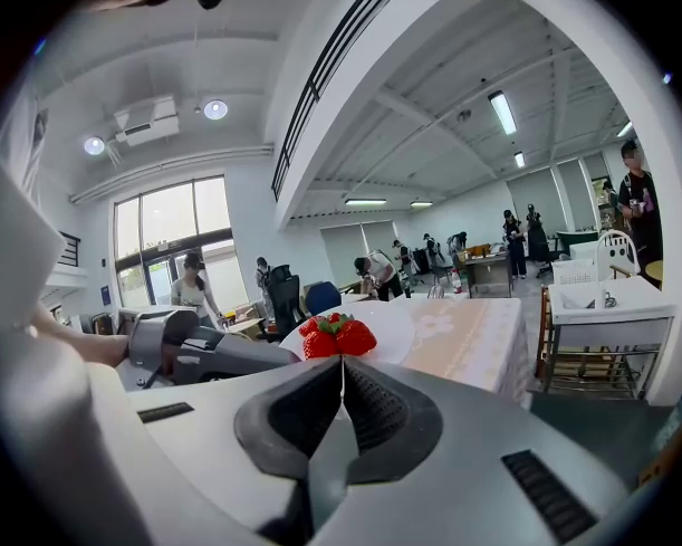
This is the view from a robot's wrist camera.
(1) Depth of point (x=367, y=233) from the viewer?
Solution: 5.21 m.
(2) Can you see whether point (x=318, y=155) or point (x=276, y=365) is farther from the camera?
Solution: Point (x=318, y=155).
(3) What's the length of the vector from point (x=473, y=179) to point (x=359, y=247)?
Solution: 4.07 m.
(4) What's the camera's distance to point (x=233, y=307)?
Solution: 4.02 m.
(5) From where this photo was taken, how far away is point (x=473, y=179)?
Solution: 3.78 m.
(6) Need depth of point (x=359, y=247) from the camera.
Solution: 5.13 m.
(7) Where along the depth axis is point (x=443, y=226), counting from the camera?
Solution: 4.55 m.
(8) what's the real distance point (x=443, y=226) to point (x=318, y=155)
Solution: 4.34 m.
